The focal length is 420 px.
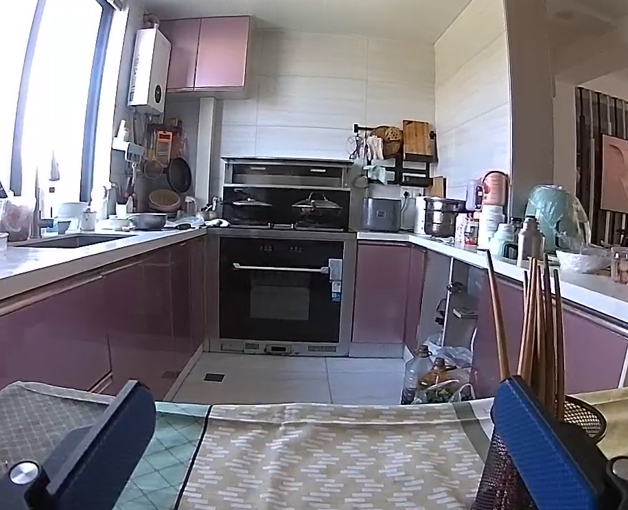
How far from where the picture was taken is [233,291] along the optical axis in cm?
249.6

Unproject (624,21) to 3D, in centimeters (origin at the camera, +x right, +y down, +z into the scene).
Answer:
(202.5, -155.4, 189.2)

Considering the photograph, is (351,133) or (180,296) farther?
(351,133)

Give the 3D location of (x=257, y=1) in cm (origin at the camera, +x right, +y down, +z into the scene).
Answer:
(-37.1, -163.7, 236.7)

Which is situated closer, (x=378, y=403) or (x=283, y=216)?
(x=378, y=403)

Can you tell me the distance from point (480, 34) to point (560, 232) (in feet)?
4.107

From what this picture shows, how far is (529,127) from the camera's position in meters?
1.783

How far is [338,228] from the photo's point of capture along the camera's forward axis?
2618 mm

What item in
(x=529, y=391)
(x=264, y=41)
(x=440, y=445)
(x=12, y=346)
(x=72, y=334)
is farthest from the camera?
(x=264, y=41)

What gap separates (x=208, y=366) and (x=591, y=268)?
199.6cm

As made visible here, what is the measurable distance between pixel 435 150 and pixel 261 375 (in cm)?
196.5

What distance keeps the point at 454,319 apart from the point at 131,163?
202.5 centimetres

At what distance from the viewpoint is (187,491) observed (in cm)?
28.9

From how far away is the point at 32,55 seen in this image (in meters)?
1.426

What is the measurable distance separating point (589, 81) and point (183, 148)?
337.7 cm

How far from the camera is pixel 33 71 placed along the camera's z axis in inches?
59.18

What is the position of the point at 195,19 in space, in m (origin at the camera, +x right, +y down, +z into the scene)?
(-0.838, -1.658, 2.567)

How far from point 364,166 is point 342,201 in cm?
34.3

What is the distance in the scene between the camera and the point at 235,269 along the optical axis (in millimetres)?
2482

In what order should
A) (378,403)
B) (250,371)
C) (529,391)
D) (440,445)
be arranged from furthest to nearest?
(250,371), (378,403), (440,445), (529,391)

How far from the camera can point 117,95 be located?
217.7cm

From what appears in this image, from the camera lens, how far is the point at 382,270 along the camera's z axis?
250.2 centimetres

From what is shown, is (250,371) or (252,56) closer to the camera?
(250,371)
